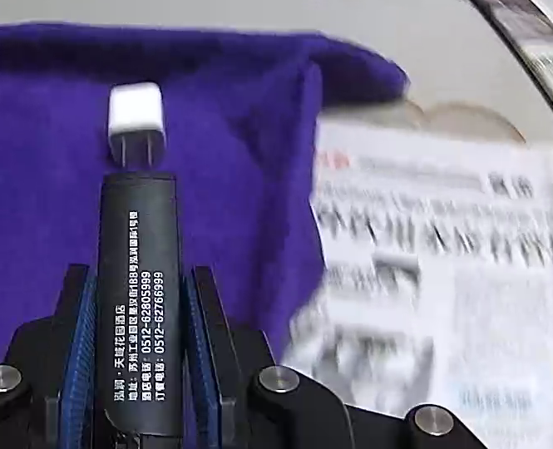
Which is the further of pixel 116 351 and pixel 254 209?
pixel 254 209

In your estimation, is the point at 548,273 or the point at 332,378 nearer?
the point at 332,378

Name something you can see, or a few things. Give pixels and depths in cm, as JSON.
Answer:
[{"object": "plug", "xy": [136, 120], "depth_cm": 23.1}, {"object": "black rectangular lighter", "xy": [138, 317], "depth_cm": 11.4}]

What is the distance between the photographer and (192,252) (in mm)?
223

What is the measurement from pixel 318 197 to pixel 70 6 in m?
0.249

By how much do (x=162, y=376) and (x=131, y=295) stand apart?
2.1 cm

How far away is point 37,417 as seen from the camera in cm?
6.8

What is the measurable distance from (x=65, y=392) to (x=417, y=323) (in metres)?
0.169

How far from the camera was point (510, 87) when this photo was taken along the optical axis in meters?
0.295

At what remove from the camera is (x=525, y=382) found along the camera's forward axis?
197mm

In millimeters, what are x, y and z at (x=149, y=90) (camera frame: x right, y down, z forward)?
(-62, -67, 243)

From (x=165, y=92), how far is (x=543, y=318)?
0.229m

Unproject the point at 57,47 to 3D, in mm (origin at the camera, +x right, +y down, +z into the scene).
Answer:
(-126, -104, 268)

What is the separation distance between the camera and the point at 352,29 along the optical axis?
32.4cm

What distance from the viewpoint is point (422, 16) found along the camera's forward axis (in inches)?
13.19

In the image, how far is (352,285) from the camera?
0.731ft

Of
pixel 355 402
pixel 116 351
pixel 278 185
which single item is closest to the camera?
pixel 116 351

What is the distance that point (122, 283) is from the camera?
11.7 cm
